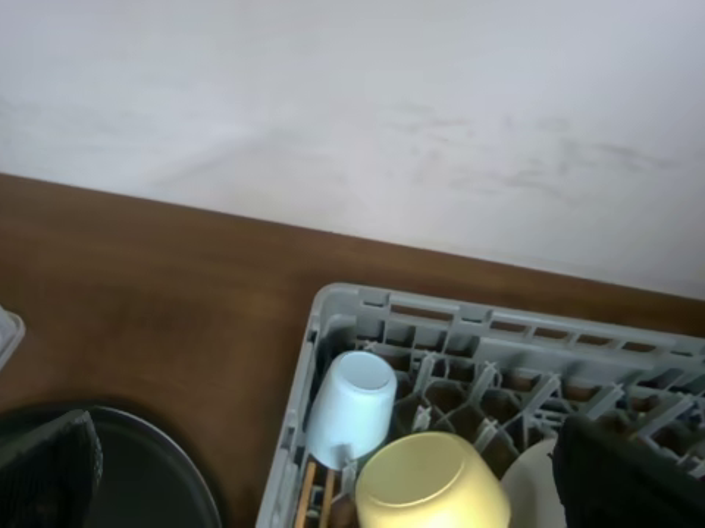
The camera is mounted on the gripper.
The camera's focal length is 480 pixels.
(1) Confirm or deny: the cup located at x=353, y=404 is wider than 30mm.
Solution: Yes
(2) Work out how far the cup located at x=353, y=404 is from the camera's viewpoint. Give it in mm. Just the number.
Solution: 380
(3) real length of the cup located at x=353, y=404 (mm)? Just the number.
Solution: 101
